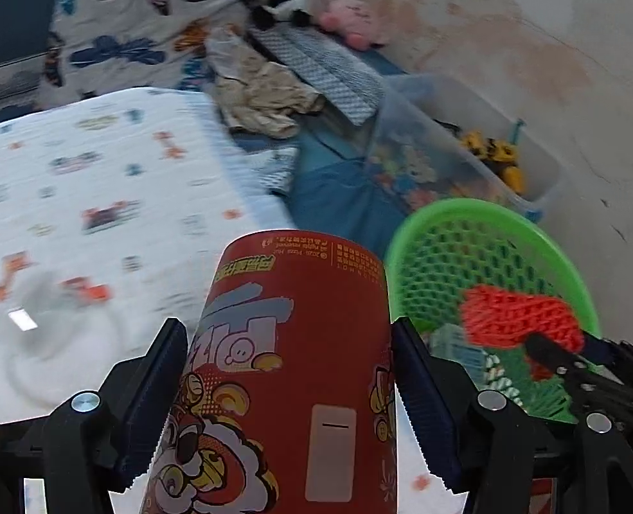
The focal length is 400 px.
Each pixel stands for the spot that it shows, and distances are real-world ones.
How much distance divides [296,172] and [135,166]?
559 mm

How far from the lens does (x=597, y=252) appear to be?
2.705ft

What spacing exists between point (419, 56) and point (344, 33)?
228 millimetres

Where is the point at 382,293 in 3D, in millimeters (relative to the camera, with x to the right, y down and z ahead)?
(20, 12, 122)

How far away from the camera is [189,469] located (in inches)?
3.05

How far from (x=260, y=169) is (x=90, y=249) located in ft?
1.93

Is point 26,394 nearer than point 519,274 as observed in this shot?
Yes

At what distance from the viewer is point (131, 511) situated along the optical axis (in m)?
0.19

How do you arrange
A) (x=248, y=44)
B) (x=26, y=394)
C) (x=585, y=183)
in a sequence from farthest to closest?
(x=248, y=44) > (x=585, y=183) > (x=26, y=394)

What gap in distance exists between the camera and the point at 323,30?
1.05m

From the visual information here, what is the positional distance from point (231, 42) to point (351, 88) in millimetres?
360

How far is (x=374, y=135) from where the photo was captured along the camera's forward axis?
0.91 meters

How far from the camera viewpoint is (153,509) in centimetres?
7.4

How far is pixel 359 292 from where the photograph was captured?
0.372 feet

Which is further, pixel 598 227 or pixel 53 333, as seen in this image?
pixel 598 227

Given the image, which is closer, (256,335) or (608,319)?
(256,335)

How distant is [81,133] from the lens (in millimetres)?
370

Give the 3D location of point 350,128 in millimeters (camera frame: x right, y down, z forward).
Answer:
(95, -344, 1030)

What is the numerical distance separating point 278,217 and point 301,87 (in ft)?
2.53

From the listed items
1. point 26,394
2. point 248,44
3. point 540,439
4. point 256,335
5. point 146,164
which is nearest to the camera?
point 540,439

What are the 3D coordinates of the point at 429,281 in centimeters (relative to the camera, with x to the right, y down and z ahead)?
(15.0, 3.3, 51.3)

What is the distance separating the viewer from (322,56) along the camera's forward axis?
1019mm

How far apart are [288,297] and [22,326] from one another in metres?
0.25
